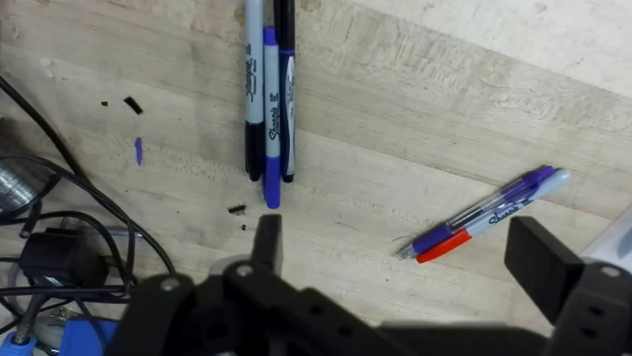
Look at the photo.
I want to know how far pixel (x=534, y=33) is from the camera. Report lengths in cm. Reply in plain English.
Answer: 26.4 centimeters from the camera.
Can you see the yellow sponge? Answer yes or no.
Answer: No.
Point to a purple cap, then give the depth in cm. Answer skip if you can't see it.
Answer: (x=273, y=182), 31.5 centimeters
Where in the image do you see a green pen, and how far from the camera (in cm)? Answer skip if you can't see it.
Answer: skip
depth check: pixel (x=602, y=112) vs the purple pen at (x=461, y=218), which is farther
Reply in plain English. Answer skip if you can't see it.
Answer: The purple pen at (x=461, y=218) is further.
